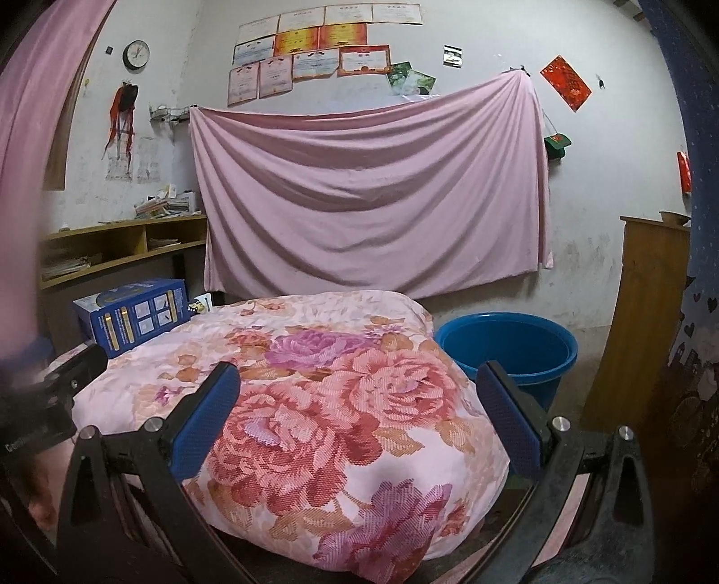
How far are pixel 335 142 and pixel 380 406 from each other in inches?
49.20

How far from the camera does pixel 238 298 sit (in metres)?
1.466

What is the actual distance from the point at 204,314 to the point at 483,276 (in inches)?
47.94

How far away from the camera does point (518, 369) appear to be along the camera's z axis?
0.496 meters

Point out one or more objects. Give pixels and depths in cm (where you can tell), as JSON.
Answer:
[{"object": "blue plastic tub", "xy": [508, 351], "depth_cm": 51.9}, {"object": "wooden board", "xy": [638, 324]}]

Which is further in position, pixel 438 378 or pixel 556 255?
pixel 556 255

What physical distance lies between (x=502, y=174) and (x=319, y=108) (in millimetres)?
975

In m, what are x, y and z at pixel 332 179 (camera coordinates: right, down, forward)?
(-0.104, -0.503, 1.237)

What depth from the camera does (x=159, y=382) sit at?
8.80 inches

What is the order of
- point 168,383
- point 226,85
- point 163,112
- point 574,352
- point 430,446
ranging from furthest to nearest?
1. point 226,85
2. point 163,112
3. point 574,352
4. point 168,383
5. point 430,446

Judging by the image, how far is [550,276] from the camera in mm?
1273

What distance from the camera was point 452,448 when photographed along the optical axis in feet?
0.528

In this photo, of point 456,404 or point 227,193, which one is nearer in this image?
point 456,404

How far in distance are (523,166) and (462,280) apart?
0.676 meters

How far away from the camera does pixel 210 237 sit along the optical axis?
4.236ft

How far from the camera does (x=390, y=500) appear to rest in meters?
0.125

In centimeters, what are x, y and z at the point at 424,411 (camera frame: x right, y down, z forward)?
(5.6, 9.8, 19.7)

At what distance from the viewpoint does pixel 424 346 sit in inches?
13.10
